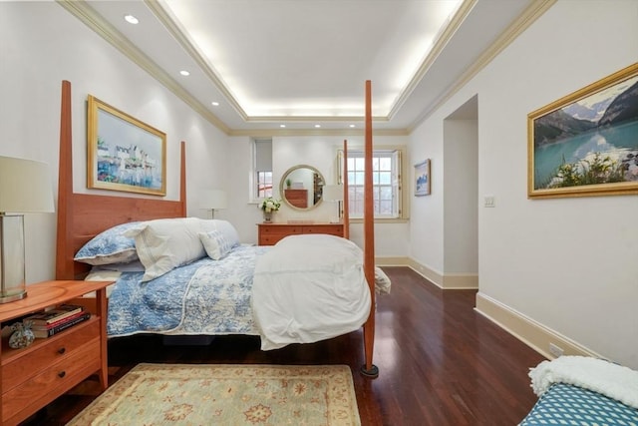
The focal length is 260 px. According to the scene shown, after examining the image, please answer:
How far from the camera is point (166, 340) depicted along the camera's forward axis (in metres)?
2.15

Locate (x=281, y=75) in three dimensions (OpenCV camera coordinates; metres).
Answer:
(-0.49, -1.79, 3.40)

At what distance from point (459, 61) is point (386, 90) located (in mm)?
1284

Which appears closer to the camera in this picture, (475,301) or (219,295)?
(219,295)

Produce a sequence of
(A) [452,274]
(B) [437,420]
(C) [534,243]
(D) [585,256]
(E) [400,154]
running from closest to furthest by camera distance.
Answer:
(B) [437,420] → (D) [585,256] → (C) [534,243] → (A) [452,274] → (E) [400,154]

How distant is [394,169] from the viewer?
5113mm

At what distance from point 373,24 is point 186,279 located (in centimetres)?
273

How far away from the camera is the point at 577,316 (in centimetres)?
172

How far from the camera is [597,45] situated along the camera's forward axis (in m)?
1.58

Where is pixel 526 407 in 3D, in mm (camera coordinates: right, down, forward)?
(1149, 1075, 1447)

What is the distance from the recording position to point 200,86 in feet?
10.5

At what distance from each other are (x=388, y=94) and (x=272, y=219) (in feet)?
9.55

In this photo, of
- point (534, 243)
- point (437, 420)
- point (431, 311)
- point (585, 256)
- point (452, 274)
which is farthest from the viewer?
point (452, 274)

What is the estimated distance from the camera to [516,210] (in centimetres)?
228

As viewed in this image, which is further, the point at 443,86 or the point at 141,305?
the point at 443,86

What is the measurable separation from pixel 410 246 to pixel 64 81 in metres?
4.90

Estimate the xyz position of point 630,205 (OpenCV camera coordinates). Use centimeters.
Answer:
(170, -4, 143)

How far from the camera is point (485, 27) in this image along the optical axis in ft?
7.28

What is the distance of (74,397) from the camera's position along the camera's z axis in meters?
1.53

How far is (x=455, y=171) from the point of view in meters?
3.62

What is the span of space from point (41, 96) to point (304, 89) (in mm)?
2828

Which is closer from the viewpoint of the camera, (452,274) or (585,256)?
(585,256)

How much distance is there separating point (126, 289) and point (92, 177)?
976 millimetres
